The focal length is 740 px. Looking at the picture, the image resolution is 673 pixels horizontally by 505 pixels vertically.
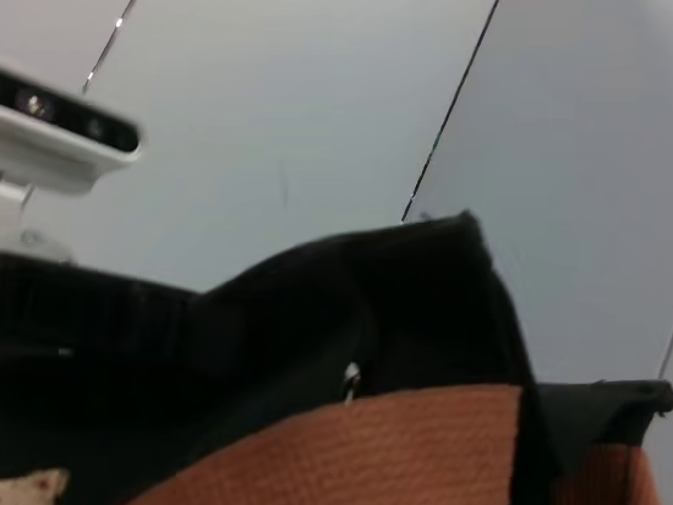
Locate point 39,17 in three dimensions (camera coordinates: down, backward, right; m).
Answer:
(-0.217, -0.695, -0.273)

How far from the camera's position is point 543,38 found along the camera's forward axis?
2.976ft

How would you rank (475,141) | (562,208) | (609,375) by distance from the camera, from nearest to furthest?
(609,375), (562,208), (475,141)

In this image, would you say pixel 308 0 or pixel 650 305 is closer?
pixel 650 305

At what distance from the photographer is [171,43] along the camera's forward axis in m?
0.762

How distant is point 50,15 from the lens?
2.297ft

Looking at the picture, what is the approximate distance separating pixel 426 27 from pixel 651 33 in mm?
267

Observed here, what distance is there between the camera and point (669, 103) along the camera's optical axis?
723 mm

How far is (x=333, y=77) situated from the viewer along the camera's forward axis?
86.3 centimetres

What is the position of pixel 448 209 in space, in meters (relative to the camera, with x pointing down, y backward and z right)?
(-0.051, -0.882, 0.133)

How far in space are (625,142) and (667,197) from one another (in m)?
0.089

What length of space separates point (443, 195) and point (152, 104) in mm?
358

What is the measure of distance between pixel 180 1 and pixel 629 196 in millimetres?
484

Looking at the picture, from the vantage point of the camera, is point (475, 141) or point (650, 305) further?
point (475, 141)

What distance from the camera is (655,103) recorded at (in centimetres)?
73.6

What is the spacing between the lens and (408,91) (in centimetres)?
92.0

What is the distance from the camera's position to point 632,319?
0.640m
